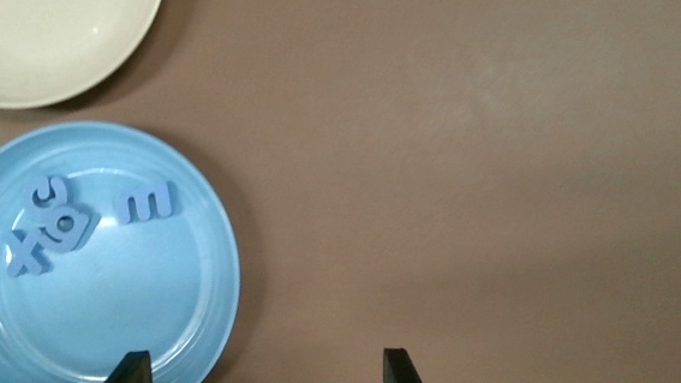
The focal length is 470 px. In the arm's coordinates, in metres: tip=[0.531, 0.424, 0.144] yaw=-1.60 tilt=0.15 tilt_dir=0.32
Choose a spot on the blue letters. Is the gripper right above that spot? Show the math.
Blue letters: pixel (55, 227)
Spot straight below the gripper: (292, 286)
Offset right in the image ≈ -0.157 m
Offset up in the image ≈ 0.042 m
Image right, in the arm's axes = (cos(yaw), sin(yaw)) = (cos(-1.60), sin(-1.60)) = (-0.029, -1.000)
Image up, in the arm's axes = (-sin(yaw), cos(yaw)) = (1.000, -0.029)
Move = offset right · image right + offset up · image up = -0.157 · (-0.029, -1.000) + 0.042 · (1.000, -0.029) = (0.047, 0.156) m
Target = tip + move = (0.531, 0.424) + (0.047, 0.156) = (0.578, 0.580) m
Distance to move = √(0.047² + 0.156²) = 0.163 m
Lined up (within 0.02 m)? 0.163 ≥ 0.02, so no
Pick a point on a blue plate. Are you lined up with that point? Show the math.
Blue plate: pixel (103, 317)
Spot straight below the gripper: (292, 286)
Offset right in the image ≈ -0.128 m
Offset up in the image ≈ -0.020 m
Image right, in the arm's axes = (cos(yaw), sin(yaw)) = (cos(-1.60), sin(-1.60)) = (-0.029, -1.000)
Image up, in the arm's axes = (-sin(yaw), cos(yaw)) = (1.000, -0.029)
Move = offset right · image right + offset up · image up = -0.128 · (-0.029, -1.000) + (-0.020) · (1.000, -0.029) = (-0.016, 0.129) m
Target = tip + move = (0.531, 0.424) + (-0.016, 0.129) = (0.515, 0.553) m
Distance to move = √((-0.016)² + 0.129²) = 0.130 m
Lined up (within 0.02 m)? 0.130 ≥ 0.02, so no
